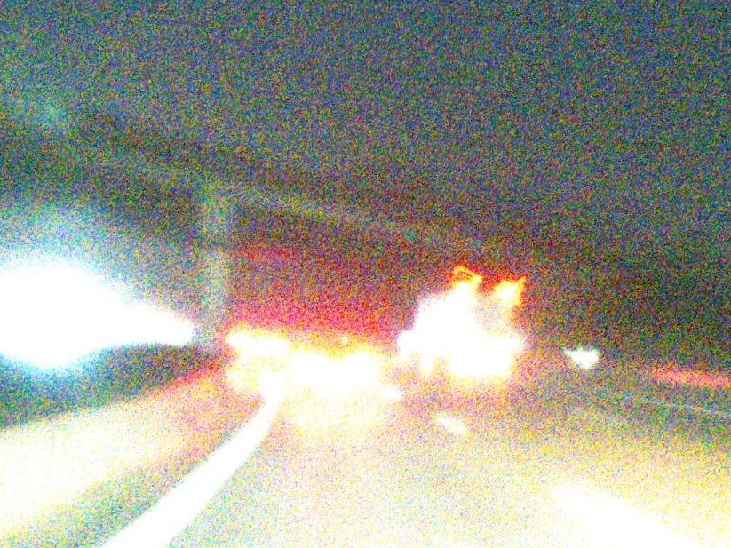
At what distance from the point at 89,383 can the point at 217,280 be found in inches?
1474

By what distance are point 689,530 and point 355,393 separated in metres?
22.9

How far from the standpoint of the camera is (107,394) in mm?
19197

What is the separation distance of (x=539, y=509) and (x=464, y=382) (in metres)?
52.9

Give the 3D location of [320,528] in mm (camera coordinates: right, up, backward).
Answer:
(-393, -2100, -12355)

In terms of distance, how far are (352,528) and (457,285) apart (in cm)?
5466

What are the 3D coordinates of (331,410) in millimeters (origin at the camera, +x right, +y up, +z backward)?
(-826, -3197, -35164)

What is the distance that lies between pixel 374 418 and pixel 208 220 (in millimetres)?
21822

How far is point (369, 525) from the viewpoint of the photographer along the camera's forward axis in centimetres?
1282

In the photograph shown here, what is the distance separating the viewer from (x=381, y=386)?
3548 centimetres

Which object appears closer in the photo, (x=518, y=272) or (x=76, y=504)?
(x=76, y=504)

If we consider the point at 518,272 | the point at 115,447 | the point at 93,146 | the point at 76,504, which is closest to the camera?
the point at 76,504

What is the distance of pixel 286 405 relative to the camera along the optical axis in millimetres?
35267

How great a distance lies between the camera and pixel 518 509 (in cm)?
1419

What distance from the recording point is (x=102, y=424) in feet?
54.4

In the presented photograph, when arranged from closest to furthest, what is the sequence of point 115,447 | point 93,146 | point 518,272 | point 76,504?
point 76,504 < point 115,447 < point 93,146 < point 518,272

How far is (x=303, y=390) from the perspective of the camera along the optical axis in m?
35.4

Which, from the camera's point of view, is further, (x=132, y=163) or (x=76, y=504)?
(x=132, y=163)

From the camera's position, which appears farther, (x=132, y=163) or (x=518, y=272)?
(x=518, y=272)

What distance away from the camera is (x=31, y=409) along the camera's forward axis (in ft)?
46.9

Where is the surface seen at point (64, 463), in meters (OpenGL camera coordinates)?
(-3.02, -1.81, -14.39)

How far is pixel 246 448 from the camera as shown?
22.1 metres

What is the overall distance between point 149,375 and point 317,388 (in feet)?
40.9
